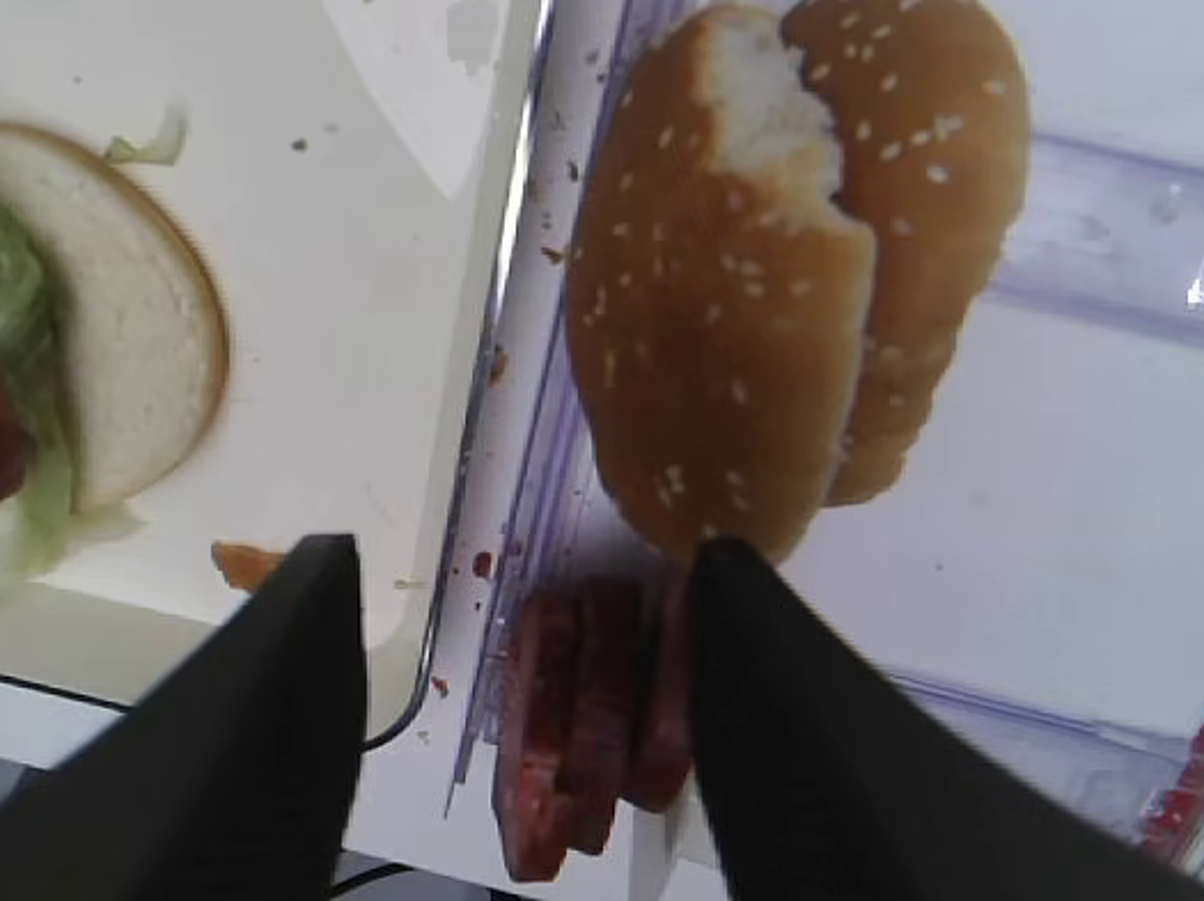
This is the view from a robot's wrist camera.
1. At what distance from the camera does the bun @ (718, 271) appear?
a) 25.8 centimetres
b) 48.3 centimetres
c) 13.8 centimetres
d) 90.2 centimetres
c)
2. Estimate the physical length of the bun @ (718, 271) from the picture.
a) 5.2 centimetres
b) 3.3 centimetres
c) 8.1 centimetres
c)
